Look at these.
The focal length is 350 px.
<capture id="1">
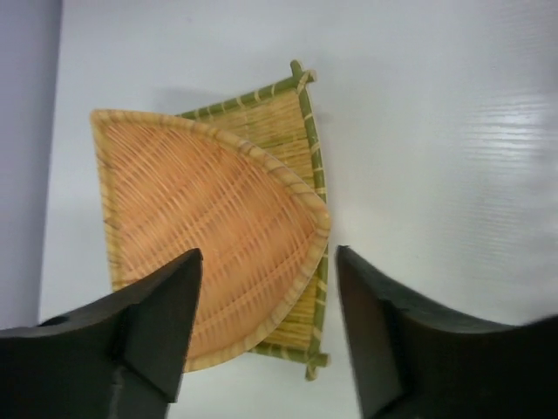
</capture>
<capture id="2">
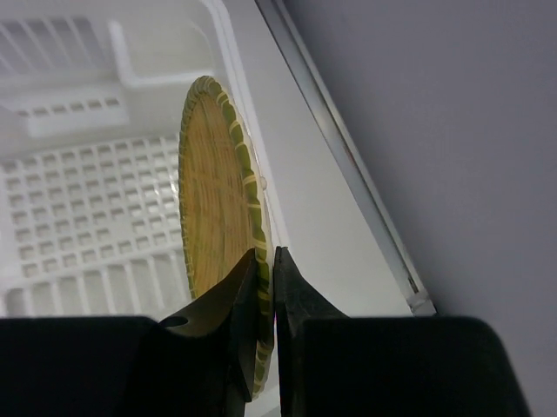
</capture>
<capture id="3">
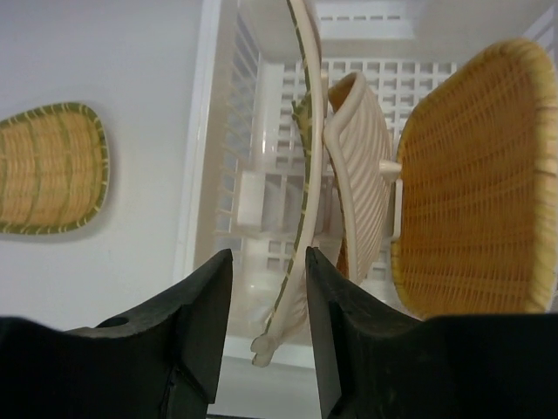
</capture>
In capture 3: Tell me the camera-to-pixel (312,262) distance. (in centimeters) 13 cm.
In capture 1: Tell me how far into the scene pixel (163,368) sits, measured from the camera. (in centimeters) 10 cm.
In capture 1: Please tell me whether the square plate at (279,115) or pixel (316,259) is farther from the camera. The square plate at (279,115).
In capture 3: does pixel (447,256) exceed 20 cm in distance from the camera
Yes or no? Yes.
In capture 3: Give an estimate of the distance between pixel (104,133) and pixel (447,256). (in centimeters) 40 cm.
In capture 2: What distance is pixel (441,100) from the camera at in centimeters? 36 cm.
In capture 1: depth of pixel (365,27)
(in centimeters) 28 cm.
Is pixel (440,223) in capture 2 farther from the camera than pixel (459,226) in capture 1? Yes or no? Yes.
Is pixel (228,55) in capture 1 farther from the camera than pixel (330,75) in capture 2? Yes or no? No.
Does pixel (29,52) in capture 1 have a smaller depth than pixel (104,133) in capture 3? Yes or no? No.
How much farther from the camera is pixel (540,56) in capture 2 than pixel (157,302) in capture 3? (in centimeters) 17 cm.
